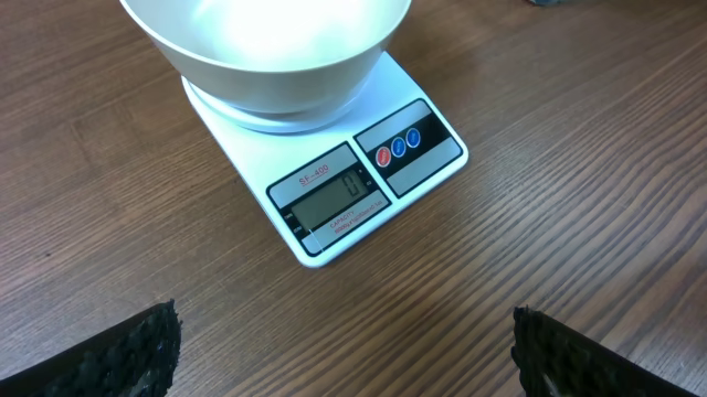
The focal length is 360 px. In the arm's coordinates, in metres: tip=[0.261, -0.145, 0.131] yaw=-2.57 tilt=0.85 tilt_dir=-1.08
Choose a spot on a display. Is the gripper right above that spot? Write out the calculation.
Display: at (323, 204)
Spot straight below the gripper: (331, 338)
Gap right in the picture ≈ -0.009 m
Gap up in the picture ≈ 0.084 m
Picture right, in the arm's axes = (cos(yaw), sin(yaw)) = (cos(-2.57), sin(-2.57)) = (-0.841, -0.541)
Picture up, in the arm's axes = (-sin(yaw), cos(yaw)) = (0.541, -0.841)
Move = gap right × picture right + gap up × picture up = -0.009 × (-0.841, -0.541) + 0.084 × (0.541, -0.841) = (0.053, -0.066) m
Target = tip + move = (0.261, -0.145) + (0.053, -0.066) = (0.314, -0.211) m
Distance to move = √(0.053² + (-0.066)²) = 0.085 m
Lined up (within 0.02 m)? 0.085 ≥ 0.02, so no
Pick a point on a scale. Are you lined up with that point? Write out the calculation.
Scale: at (335, 176)
Spot straight below the gripper: (331, 338)
Gap right in the picture ≈ -0.001 m
Gap up in the picture ≈ 0.103 m
Picture right, in the arm's axes = (cos(yaw), sin(yaw)) = (cos(-2.57), sin(-2.57)) = (-0.841, -0.541)
Picture up, in the arm's axes = (-sin(yaw), cos(yaw)) = (0.541, -0.841)
Move = gap right × picture right + gap up × picture up = -0.001 × (-0.841, -0.541) + 0.103 × (0.541, -0.841) = (0.057, -0.086) m
Target = tip + move = (0.261, -0.145) + (0.057, -0.086) = (0.318, -0.231) m
Distance to move = √(0.057² + (-0.086)²) = 0.103 m
Lined up (within 0.02 m)? 0.103 ≥ 0.02, so no
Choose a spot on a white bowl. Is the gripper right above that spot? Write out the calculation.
White bowl: at (281, 55)
Spot straight below the gripper: (331, 338)
Gap right in the picture ≈ -0.044 m
Gap up in the picture ≈ 0.189 m
Picture right, in the arm's axes = (cos(yaw), sin(yaw)) = (cos(-2.57), sin(-2.57)) = (-0.841, -0.541)
Picture up, in the arm's axes = (-sin(yaw), cos(yaw)) = (0.541, -0.841)
Move = gap right × picture right + gap up × picture up = -0.044 × (-0.841, -0.541) + 0.189 × (0.541, -0.841) = (0.139, -0.135) m
Target = tip + move = (0.261, -0.145) + (0.139, -0.135) = (0.400, -0.280) m
Distance to move = √(0.139² + (-0.135)²) = 0.194 m
Lined up (within 0.02 m)? 0.194 ≥ 0.02, so no
